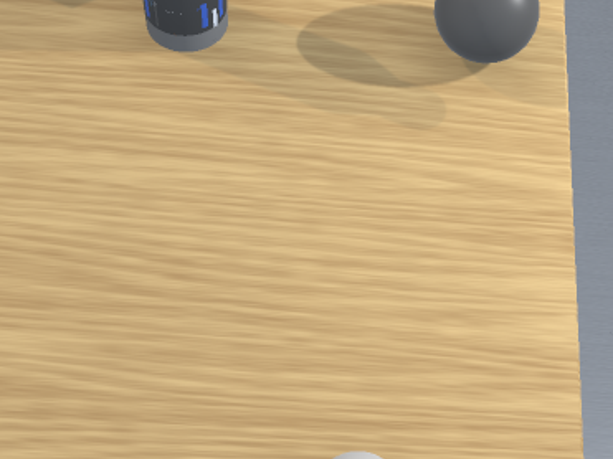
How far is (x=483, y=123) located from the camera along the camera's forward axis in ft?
2.498

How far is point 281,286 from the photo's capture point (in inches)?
27.35

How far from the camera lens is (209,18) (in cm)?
77.4

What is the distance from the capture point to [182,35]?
0.779 meters
